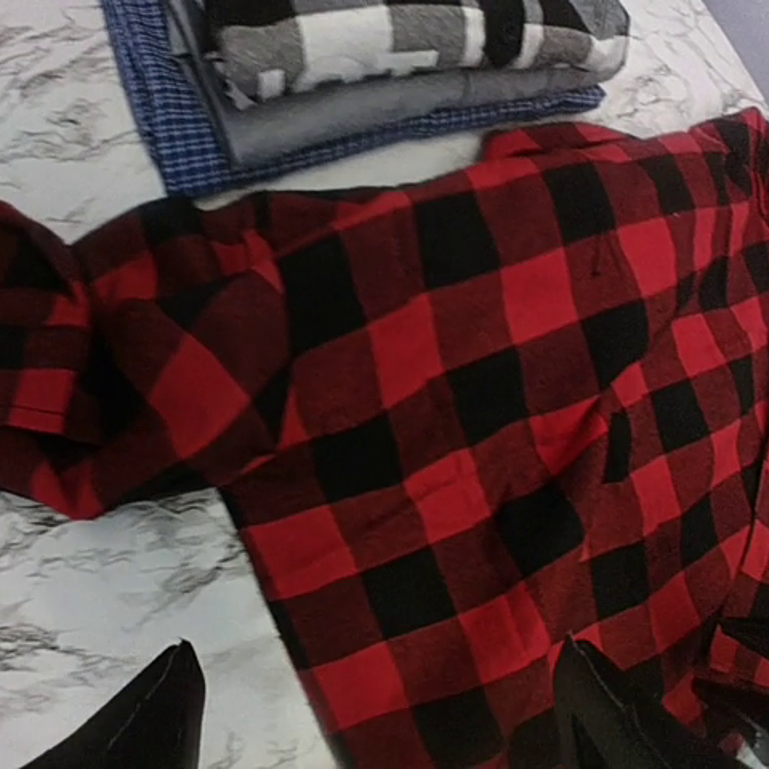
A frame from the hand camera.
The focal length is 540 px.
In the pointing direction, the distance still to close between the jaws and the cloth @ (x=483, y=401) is 7.0 inches.
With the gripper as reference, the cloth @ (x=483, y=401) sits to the right.
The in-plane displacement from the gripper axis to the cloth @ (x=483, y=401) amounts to 2.1 inches right and 1.0 inches down.
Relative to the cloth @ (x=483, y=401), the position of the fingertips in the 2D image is lower.
